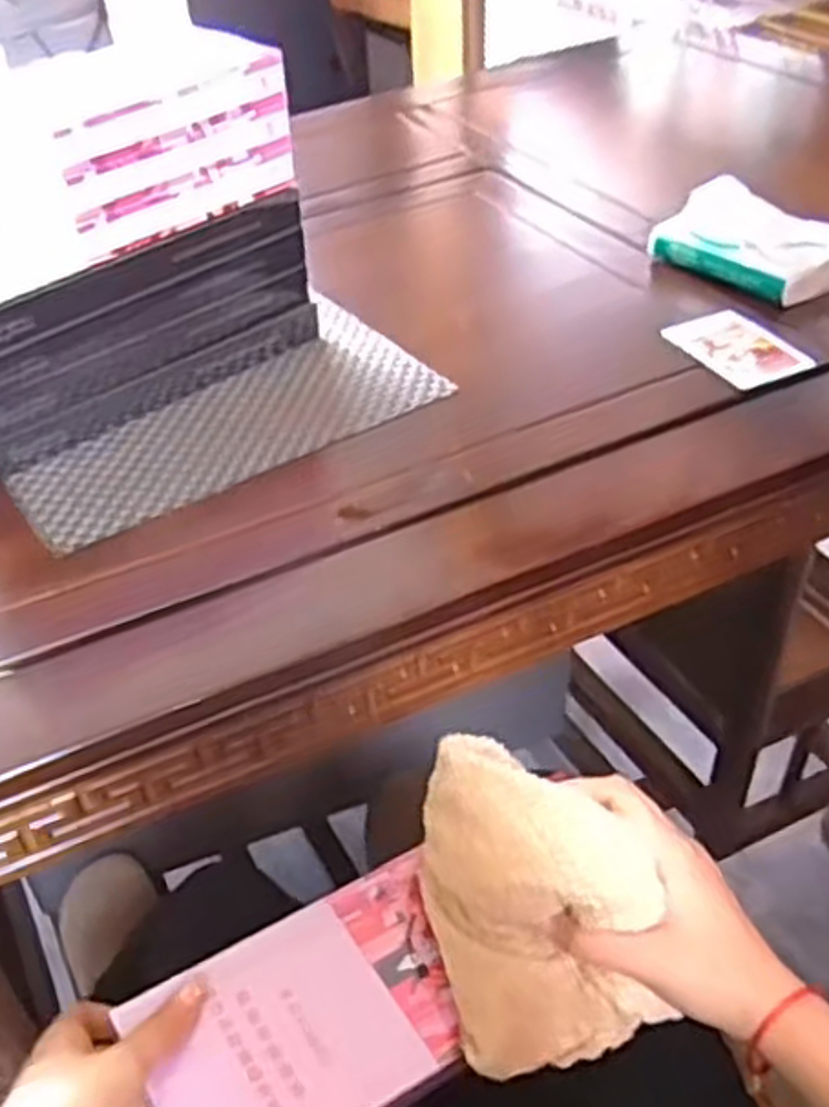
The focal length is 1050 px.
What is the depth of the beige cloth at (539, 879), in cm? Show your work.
Edges: (494, 740), (494, 1081)
Physical size ~ 15.7 cm
Size in the image = 1081 - 740 = 341 px
Distance from the camera = focal length * physical size / size in the image = 1050 * 15.7 / 341 = 48.3 cm
